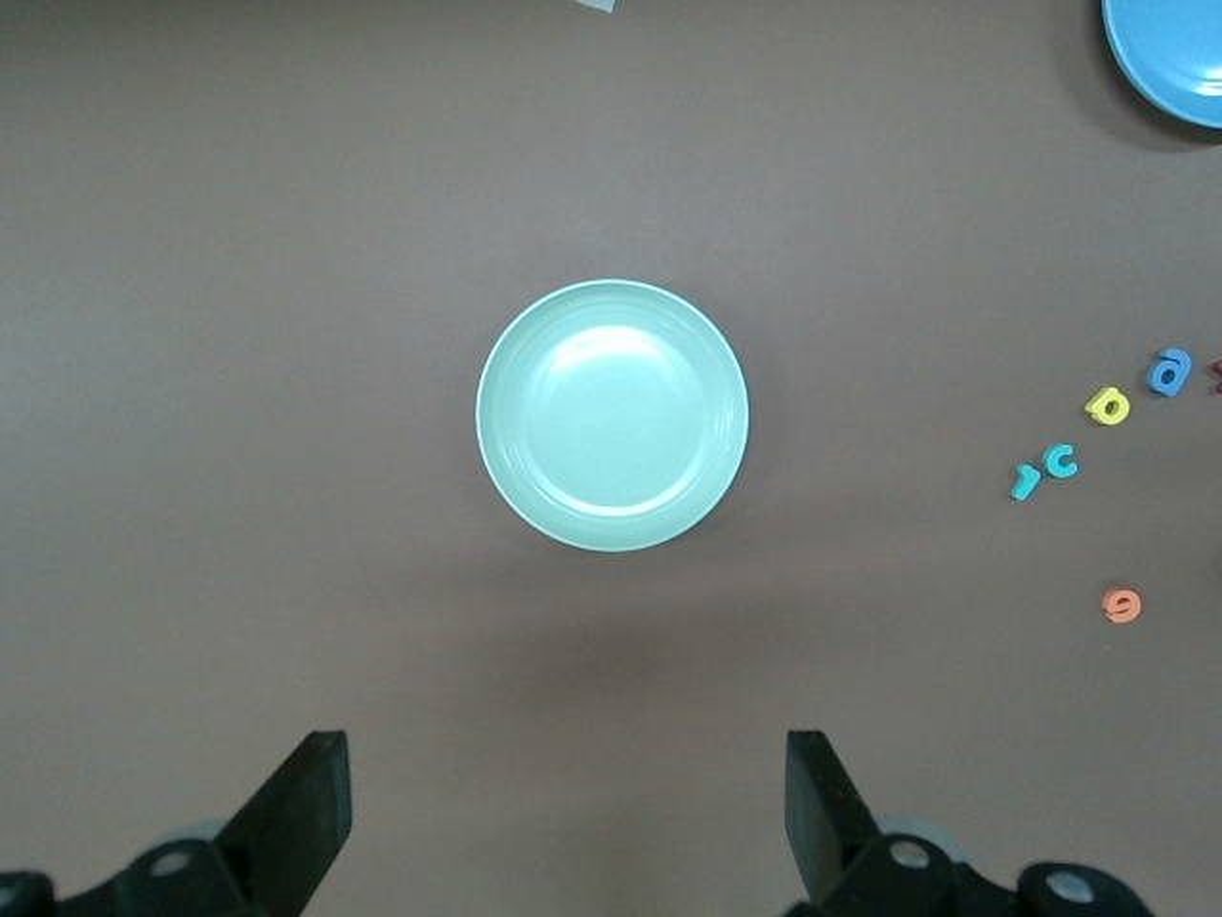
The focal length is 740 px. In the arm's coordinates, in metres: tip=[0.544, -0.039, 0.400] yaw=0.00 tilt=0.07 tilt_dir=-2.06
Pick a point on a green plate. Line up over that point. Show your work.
Green plate: at (611, 415)
Spot straight below the gripper: (621, 468)
Error right in the picture: about -0.006 m
Error up in the picture: about 0.040 m
Picture right, in the arm's axes = (cos(yaw), sin(yaw)) = (cos(0.00), sin(0.00)) = (1.000, 0.000)
Picture up, in the arm's axes = (-sin(yaw), cos(yaw)) = (0.000, 1.000)
Move = error right * picture right + error up * picture up = -0.006 * (1.000, 0.000) + 0.040 * (0.000, 1.000) = (-0.006, 0.040) m
New position = tip + move = (0.544, -0.039) + (-0.006, 0.040) = (0.538, 0.001) m
Distance to move = sqrt((-0.006)^2 + 0.040^2) = 0.040 m
Lined up already (within 0.02 m)? 0.040 >= 0.02, so no
